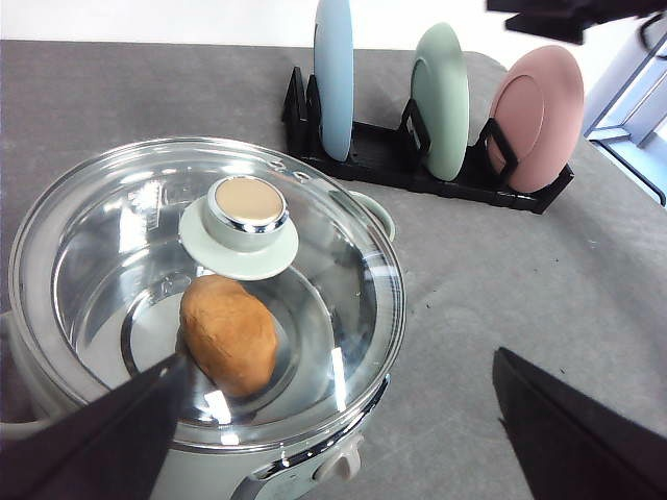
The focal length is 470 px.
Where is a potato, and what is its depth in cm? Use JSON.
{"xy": [230, 335], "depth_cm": 31.6}
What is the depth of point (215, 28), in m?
0.745
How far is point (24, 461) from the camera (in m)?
0.075
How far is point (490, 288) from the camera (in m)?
0.592
